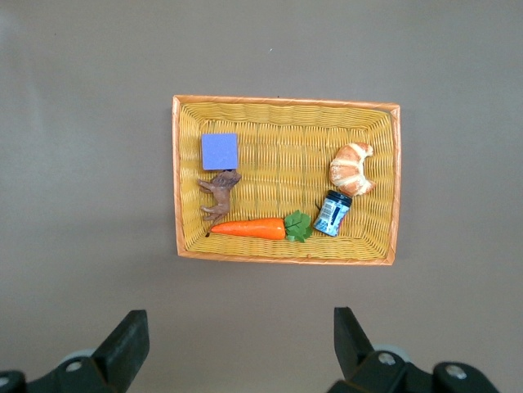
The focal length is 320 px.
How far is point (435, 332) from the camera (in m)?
0.64
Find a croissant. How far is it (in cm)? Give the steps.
Location: (347, 176)
Opposite edges: (350, 143), (353, 196)
Size in the image = sqrt((353 - 350)**2 + (196 - 143)**2) = 53 px
True size ~ 9.6 cm
Depth = focal length * true size / size in the image = 320 * 9.6 / 53 = 58.0 cm
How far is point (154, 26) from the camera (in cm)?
58.6
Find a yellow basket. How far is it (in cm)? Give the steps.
Location: (289, 138)
Opposite edges: (174, 177), (400, 184)
Size in the image = sqrt((400 - 174)**2 + (184 - 177)**2) = 226 px
True size ~ 39.3 cm
Depth = focal length * true size / size in the image = 320 * 39.3 / 226 = 55.6 cm
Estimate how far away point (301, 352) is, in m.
0.64
